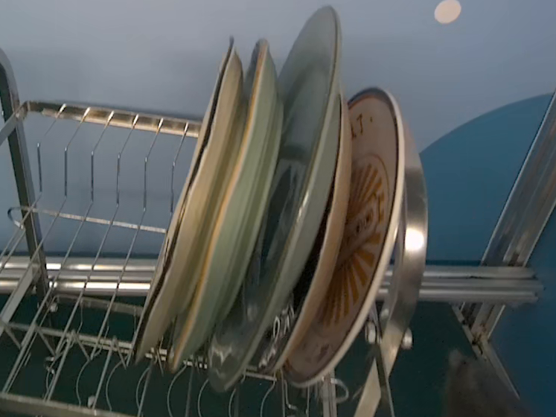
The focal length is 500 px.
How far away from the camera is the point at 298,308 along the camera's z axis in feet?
0.93

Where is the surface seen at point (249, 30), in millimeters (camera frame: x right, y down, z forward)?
(-29, -172, 494)

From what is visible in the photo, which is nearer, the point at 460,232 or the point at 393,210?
the point at 393,210

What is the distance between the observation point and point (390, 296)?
286 mm

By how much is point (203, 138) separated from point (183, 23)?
264 millimetres

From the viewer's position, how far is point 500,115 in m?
0.61

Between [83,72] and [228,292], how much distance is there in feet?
1.10

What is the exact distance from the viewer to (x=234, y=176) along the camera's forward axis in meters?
0.25

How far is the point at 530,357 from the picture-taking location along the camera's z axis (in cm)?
73.7

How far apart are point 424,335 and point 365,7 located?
1.397 ft

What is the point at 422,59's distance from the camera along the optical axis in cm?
54.6

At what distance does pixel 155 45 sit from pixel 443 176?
38.3 centimetres

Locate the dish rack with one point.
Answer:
[25, 343]

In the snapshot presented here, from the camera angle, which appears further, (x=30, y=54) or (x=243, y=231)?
(x=30, y=54)

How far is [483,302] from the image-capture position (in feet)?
2.28

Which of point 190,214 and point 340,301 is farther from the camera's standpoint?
point 340,301

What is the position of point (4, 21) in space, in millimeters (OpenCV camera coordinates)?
(-276, -175, 451)

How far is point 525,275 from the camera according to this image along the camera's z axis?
0.70m
